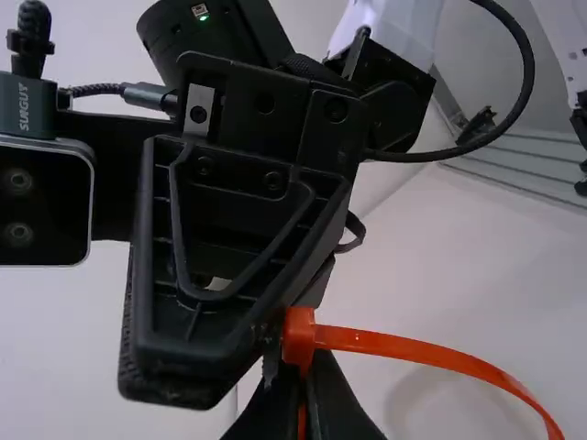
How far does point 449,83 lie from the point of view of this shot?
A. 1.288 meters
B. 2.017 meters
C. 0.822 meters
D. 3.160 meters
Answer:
C.
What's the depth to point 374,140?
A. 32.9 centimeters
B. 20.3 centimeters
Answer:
B.
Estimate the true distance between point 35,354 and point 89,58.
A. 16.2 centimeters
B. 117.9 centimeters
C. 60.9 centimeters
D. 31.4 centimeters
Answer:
C.
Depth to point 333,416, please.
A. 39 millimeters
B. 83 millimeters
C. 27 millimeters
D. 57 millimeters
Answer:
D.
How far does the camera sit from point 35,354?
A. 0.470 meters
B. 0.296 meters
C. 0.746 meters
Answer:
A.
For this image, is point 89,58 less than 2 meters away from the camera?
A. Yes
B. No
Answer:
A.
